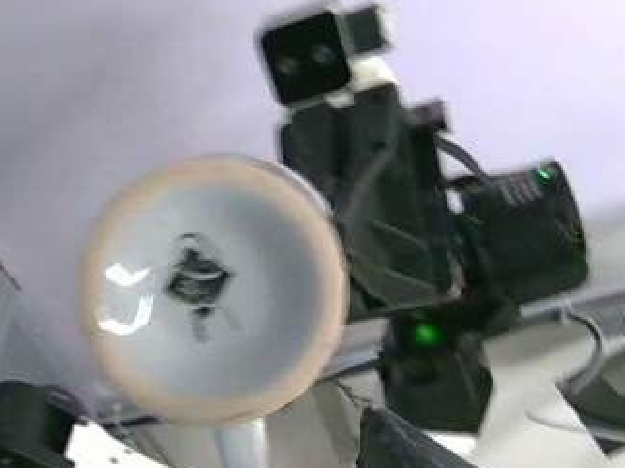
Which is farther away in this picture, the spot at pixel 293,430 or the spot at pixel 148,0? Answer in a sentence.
Between the spot at pixel 293,430 and the spot at pixel 148,0, the more distant from the lens is the spot at pixel 293,430.

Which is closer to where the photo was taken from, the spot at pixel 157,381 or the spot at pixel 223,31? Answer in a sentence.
In the depth comparison of the spot at pixel 157,381 and the spot at pixel 223,31, the closer one is the spot at pixel 157,381.

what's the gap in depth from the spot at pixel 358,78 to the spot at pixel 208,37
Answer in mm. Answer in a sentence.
The spot at pixel 208,37 sits deeper in the scene than the spot at pixel 358,78, by 287 millimetres.

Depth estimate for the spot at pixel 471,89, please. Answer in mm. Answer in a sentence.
The depth of the spot at pixel 471,89 is 748 millimetres.

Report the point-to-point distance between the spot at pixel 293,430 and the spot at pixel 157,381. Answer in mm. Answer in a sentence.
The 3D distance between the spot at pixel 293,430 and the spot at pixel 157,381 comes to 876 millimetres.

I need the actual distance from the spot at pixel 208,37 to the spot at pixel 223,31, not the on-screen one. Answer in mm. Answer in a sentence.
The spot at pixel 208,37 and the spot at pixel 223,31 sit about 14 millimetres from each other.

